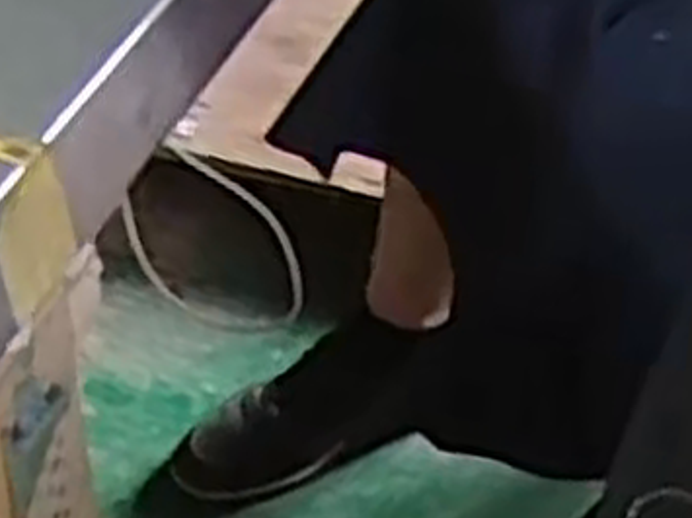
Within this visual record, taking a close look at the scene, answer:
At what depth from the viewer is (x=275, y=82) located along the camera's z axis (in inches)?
61.60

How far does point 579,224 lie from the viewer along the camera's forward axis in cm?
98.2

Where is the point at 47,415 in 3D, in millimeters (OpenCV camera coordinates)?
(-159, 84, 842)

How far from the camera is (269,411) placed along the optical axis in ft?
4.30

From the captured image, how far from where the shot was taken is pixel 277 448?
4.314ft

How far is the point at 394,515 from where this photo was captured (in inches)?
50.52

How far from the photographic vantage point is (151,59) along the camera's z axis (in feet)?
2.43

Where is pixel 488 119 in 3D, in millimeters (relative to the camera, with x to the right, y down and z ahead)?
(84, -82, 910)

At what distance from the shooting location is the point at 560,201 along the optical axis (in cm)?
96.3

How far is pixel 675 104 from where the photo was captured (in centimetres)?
86.2

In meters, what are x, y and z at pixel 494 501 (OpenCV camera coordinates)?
(0.122, 0.198, 1.275)

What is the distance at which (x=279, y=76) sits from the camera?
1571mm
